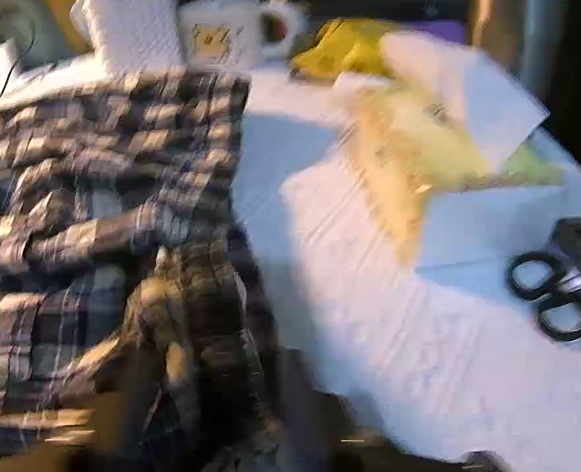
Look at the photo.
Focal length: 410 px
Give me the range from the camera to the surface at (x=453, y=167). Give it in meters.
~0.178 meters
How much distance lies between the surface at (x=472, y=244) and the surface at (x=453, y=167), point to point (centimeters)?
~4.2 centimeters
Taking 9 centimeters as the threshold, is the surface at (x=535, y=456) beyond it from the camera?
Yes
